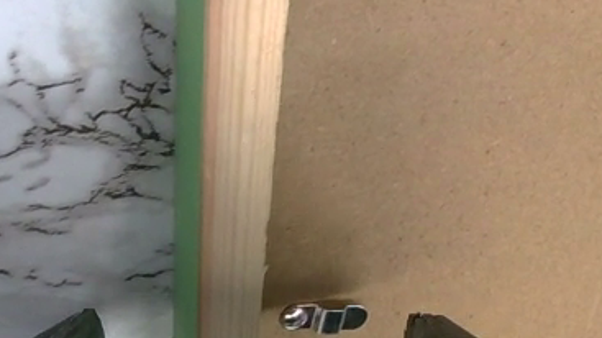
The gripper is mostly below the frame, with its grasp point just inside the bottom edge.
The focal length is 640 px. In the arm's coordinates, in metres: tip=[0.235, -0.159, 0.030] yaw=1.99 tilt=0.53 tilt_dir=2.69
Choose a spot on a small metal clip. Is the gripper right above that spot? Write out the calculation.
Small metal clip: at (327, 317)
Going straight down, the gripper lands at: (256, 327)
Gap right in the picture ≈ 0.023 m
Gap up in the picture ≈ -0.009 m
Picture right, in the arm's axes = (cos(yaw), sin(yaw)) = (cos(1.99), sin(1.99)) = (-0.407, 0.913)
Picture up, in the arm's axes = (-sin(yaw), cos(yaw)) = (-0.913, -0.407)
Move = gap right × picture right + gap up × picture up = 0.023 × (-0.407, 0.913) + (-0.009) × (-0.913, -0.407) = (-0.001, 0.025) m
Goal = tip + move = (0.235, -0.159) + (-0.001, 0.025) = (0.234, -0.134) m
Distance to move = √((-0.001)² + 0.025²) = 0.025 m
Lined up (within 0.02 m)? 0.025 ≥ 0.02, so no
